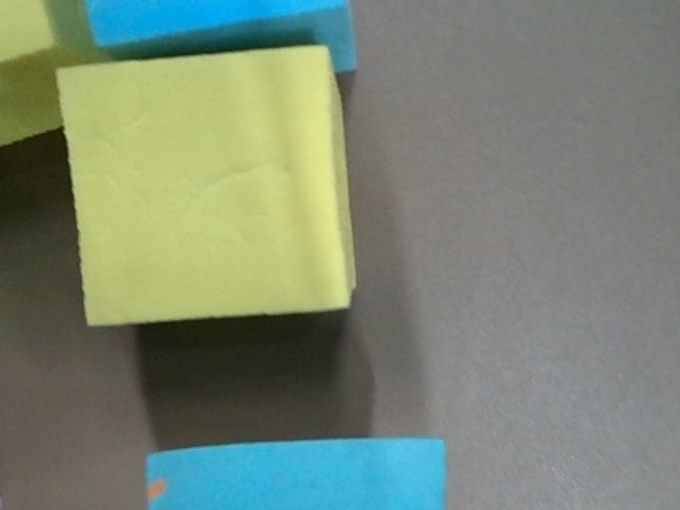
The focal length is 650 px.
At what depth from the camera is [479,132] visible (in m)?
0.206

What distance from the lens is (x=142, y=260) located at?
0.489 feet

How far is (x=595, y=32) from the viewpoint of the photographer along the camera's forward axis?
20.3 centimetres

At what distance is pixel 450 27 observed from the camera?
0.206 metres

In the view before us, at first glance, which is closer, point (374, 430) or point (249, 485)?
point (249, 485)

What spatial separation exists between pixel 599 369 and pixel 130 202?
0.151 meters

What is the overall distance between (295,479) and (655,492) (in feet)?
0.464

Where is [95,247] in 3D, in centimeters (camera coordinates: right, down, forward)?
(-5.6, -0.2, 15.0)

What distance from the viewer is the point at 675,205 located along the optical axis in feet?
0.666

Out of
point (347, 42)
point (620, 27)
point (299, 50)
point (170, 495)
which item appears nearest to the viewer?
point (170, 495)

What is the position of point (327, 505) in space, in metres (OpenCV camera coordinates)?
(-0.003, 0.050, 0.125)

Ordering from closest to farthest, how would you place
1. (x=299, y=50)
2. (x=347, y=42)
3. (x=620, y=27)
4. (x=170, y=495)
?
(x=170, y=495), (x=299, y=50), (x=347, y=42), (x=620, y=27)

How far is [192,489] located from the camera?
0.125 m

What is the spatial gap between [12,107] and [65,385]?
9.1cm

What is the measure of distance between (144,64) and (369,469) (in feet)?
0.334

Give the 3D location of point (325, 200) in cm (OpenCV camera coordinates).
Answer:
(-0.3, -1.2, 14.7)

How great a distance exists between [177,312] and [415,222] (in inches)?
3.47

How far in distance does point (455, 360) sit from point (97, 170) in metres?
0.122

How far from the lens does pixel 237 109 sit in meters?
0.148

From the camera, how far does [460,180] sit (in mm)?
206

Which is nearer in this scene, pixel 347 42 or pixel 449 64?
pixel 347 42

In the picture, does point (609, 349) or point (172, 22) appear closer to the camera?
point (172, 22)

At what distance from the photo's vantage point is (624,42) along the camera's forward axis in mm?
203
